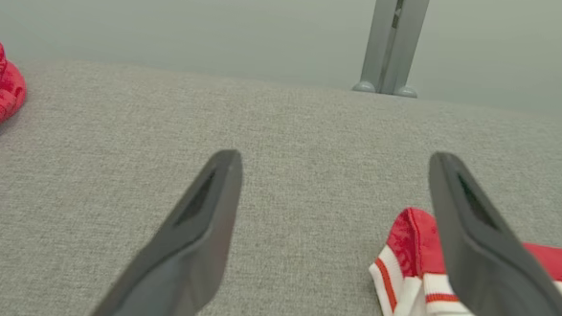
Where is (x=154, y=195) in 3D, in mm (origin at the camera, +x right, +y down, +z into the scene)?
(-70, 21, 268)

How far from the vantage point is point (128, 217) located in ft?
0.832

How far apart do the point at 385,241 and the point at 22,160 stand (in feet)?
0.714

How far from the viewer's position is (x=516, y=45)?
0.698 meters

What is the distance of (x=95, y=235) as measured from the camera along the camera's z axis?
242 mm

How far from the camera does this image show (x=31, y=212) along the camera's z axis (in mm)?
251

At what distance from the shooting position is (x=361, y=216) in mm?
269

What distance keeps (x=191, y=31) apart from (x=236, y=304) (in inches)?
21.82

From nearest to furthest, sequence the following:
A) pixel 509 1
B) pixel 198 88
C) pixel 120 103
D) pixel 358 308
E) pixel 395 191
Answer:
pixel 358 308 → pixel 395 191 → pixel 120 103 → pixel 198 88 → pixel 509 1

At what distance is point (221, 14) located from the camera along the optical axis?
680mm

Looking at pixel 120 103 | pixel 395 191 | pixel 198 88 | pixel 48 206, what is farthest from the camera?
pixel 198 88

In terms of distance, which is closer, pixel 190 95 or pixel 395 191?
pixel 395 191

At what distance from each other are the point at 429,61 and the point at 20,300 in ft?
2.137

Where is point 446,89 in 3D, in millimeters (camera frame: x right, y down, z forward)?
(271, -113, 744)

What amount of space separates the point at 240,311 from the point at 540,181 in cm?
23.2

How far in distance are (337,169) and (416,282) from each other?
10.9 centimetres

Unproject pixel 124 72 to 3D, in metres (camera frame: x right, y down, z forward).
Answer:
(-0.135, -0.075, 0.415)

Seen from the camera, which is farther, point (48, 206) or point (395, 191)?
point (395, 191)

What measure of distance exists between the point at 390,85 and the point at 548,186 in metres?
0.453

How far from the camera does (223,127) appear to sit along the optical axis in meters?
0.335

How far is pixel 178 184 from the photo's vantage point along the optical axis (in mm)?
278

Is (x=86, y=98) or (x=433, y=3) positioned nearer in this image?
(x=86, y=98)

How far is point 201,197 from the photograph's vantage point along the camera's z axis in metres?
0.091
